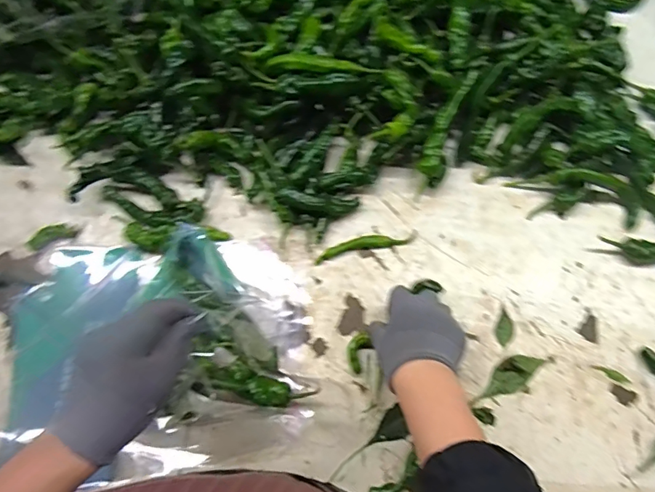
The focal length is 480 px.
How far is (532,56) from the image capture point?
0.564 m

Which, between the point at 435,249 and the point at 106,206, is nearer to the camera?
the point at 435,249

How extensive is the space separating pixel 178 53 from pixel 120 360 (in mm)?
400

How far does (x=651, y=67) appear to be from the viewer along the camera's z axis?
65.5 centimetres

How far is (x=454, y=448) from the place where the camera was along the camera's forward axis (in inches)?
14.07

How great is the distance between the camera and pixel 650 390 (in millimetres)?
482

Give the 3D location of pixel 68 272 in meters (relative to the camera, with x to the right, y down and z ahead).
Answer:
(-0.313, 0.033, 0.609)

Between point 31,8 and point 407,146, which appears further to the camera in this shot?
point 31,8

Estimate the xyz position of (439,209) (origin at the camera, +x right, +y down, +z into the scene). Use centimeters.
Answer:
(14.1, -4.6, 58.5)

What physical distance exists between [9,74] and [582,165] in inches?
30.25

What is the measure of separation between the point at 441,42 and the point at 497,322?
0.361m

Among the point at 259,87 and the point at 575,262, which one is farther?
the point at 259,87

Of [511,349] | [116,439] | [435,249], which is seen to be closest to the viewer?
[116,439]

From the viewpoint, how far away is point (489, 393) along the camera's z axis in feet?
1.651

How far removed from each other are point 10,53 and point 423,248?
608 millimetres

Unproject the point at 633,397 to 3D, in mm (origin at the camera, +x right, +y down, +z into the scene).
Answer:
(326, 162, 482)

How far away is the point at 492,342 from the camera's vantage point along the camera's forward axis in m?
0.522

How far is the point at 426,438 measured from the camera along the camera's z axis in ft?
1.222

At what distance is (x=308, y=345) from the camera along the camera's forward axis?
54.8 centimetres

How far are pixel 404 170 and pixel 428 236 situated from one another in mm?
100

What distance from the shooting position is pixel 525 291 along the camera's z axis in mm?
537

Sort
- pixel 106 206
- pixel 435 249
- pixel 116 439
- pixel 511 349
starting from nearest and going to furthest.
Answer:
pixel 116 439 < pixel 511 349 < pixel 435 249 < pixel 106 206

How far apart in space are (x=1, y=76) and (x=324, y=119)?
1.498 ft
